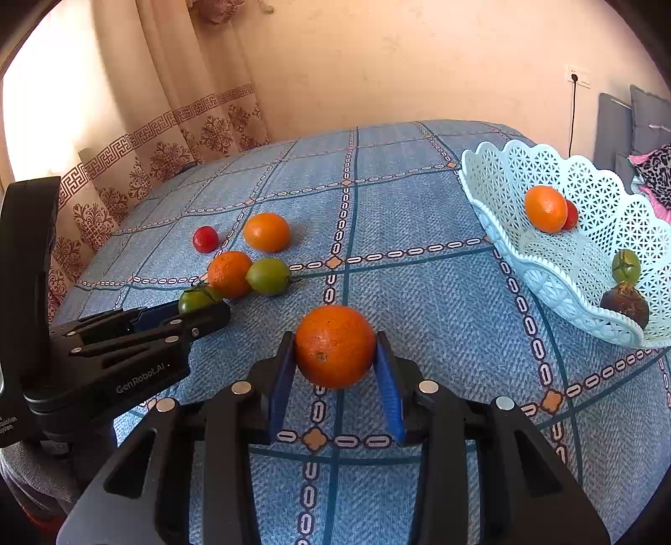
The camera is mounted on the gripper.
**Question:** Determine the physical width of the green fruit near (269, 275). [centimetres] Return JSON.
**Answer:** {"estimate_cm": 2.9}

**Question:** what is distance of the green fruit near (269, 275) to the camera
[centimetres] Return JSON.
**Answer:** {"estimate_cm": 17.8}

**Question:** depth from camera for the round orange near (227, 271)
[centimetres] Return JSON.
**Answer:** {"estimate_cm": 18.1}

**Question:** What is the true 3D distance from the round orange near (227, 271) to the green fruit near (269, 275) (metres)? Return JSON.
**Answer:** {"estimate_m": 0.034}

